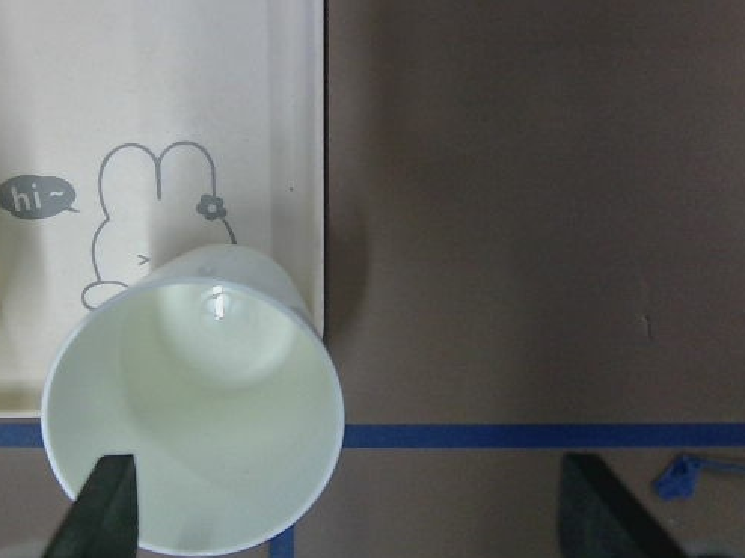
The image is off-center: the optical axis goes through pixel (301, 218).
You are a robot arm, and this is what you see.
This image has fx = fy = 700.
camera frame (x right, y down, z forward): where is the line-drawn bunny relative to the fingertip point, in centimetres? (-6.3, -6.3, 9.3)
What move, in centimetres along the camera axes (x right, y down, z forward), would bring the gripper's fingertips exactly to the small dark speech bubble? (-11.0, -6.5, 9.3)
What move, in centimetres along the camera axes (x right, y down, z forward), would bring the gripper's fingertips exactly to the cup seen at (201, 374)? (-5.0, 0.2, 10.6)
